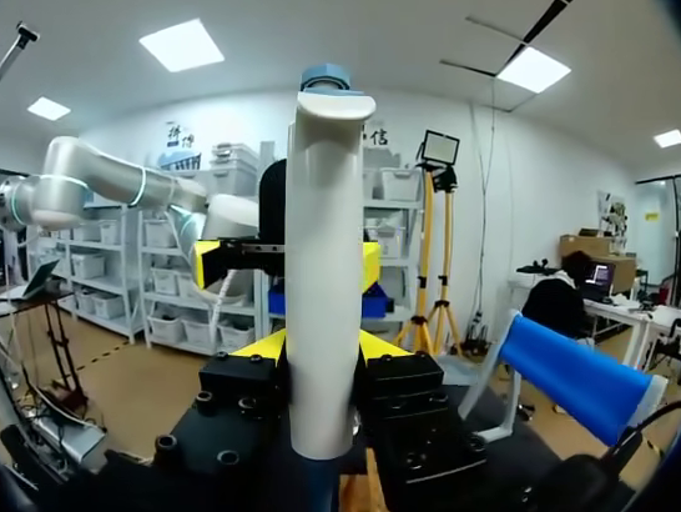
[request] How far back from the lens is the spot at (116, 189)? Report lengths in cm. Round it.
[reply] Around 43 centimetres.
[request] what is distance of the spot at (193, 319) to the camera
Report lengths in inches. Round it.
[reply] I'd say 78 inches.
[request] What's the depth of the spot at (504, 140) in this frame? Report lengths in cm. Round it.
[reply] Depth: 234 centimetres.
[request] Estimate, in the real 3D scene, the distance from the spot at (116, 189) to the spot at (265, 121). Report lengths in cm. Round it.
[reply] The distance is about 219 centimetres.
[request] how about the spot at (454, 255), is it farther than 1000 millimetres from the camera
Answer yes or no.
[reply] Yes
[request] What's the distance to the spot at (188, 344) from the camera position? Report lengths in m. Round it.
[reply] 1.93 metres or so.
